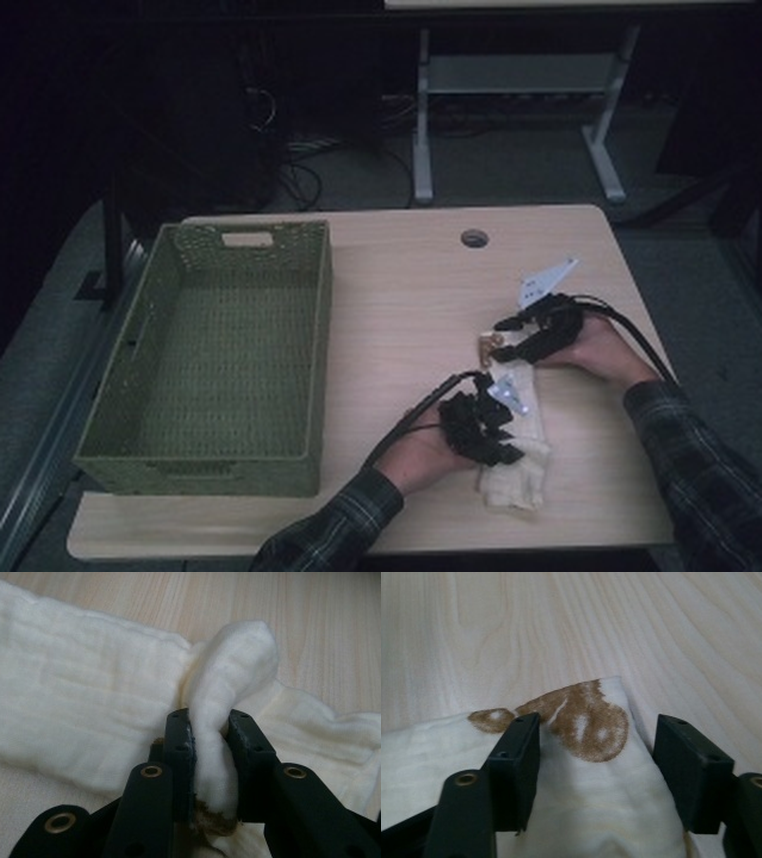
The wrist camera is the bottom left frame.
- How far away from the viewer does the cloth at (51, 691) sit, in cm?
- 9.6 cm
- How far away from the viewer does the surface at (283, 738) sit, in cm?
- 11.0 cm
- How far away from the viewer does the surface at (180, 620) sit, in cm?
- 14.1 cm
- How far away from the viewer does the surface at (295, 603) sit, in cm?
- 16.1 cm
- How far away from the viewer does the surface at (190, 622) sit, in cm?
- 14.1 cm
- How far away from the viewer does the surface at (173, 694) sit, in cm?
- 10.7 cm
